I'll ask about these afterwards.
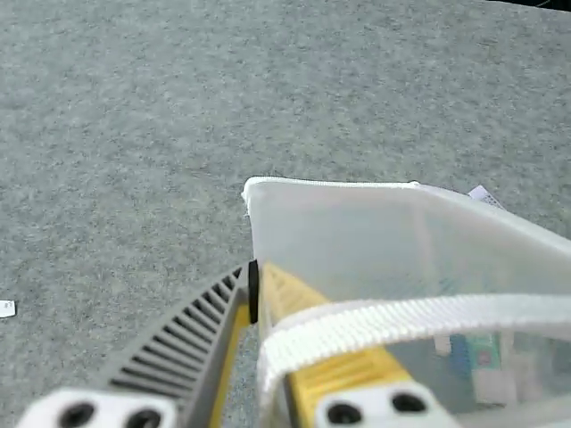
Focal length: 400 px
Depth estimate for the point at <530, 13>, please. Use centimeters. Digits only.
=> 44.2
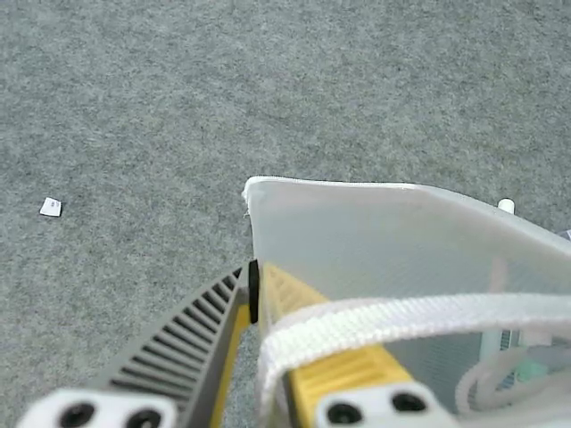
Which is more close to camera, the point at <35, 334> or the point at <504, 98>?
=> point at <35, 334>
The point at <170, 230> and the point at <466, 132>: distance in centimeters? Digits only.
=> 24.0
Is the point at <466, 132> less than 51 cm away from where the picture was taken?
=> Yes
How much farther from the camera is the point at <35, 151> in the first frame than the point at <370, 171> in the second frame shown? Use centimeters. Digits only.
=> 7.2
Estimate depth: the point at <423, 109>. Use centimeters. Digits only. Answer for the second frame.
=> 32.6
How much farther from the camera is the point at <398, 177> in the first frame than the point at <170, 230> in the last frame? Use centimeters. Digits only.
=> 6.7
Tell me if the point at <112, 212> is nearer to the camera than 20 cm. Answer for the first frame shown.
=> No
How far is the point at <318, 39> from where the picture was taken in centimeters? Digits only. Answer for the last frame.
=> 34.8
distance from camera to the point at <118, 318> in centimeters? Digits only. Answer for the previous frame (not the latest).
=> 30.7
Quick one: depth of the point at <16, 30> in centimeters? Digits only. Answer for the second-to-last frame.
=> 47.7
